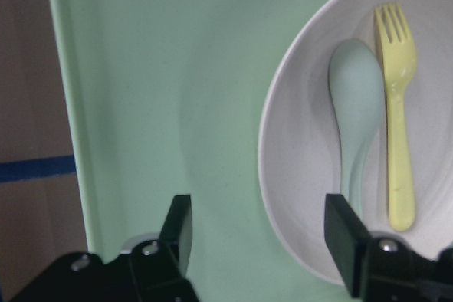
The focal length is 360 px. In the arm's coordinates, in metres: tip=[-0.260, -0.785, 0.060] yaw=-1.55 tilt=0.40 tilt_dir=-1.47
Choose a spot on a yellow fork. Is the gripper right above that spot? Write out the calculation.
Yellow fork: at (396, 50)
Going straight down, the gripper lands at: (217, 177)
Gap right in the picture ≈ 0.109 m
Gap up in the picture ≈ 0.073 m
Picture right, in the arm's axes = (cos(yaw), sin(yaw)) = (cos(-1.55), sin(-1.55)) = (0.021, -1.000)
Picture up, in the arm's axes = (-sin(yaw), cos(yaw)) = (1.000, 0.021)
Move = gap right × picture right + gap up × picture up = 0.109 × (0.021, -1.000) + 0.073 × (1.000, 0.021) = (0.075, -0.107) m
Target = tip + move = (-0.260, -0.785) + (0.075, -0.107) = (-0.185, -0.892) m
Distance to move = √(0.075² + (-0.107)²) = 0.131 m
Lined up (within 0.02 m)? 0.131 ≥ 0.02, so no
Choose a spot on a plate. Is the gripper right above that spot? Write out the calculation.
Plate: at (299, 155)
Going straight down, the gripper lands at: (217, 177)
Gap right in the picture ≈ 0.053 m
Gap up in the picture ≈ 0.010 m
Picture right, in the arm's axes = (cos(yaw), sin(yaw)) = (cos(-1.55), sin(-1.55)) = (0.021, -1.000)
Picture up, in the arm's axes = (-sin(yaw), cos(yaw)) = (1.000, 0.021)
Move = gap right × picture right + gap up × picture up = 0.053 × (0.021, -1.000) + 0.010 × (1.000, 0.021) = (0.011, -0.053) m
Target = tip + move = (-0.260, -0.785) + (0.011, -0.053) = (-0.249, -0.838) m
Distance to move = √(0.011² + (-0.053)²) = 0.054 m
Lined up (within 0.02 m)? 0.054 ≥ 0.02, so no
